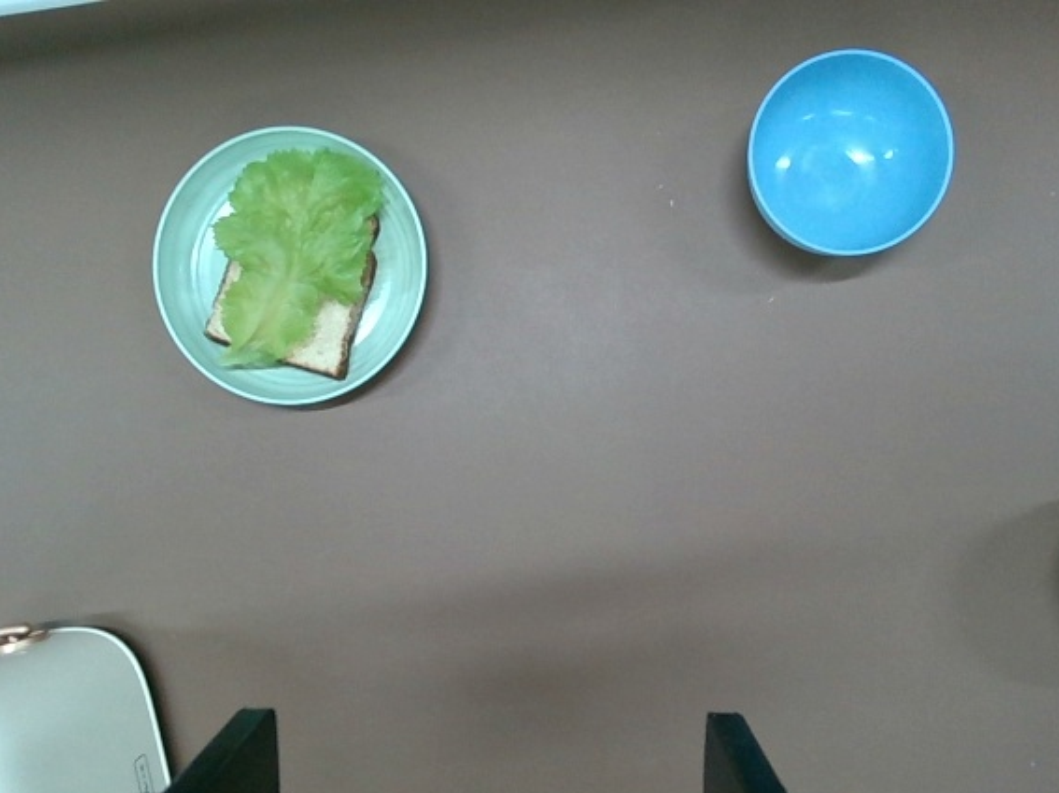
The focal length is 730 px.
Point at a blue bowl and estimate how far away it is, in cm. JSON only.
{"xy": [852, 135], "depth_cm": 51.0}
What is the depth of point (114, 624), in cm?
55.6
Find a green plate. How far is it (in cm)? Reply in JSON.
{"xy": [187, 262], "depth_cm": 53.1}
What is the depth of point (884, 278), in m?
0.52
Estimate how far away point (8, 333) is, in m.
0.55
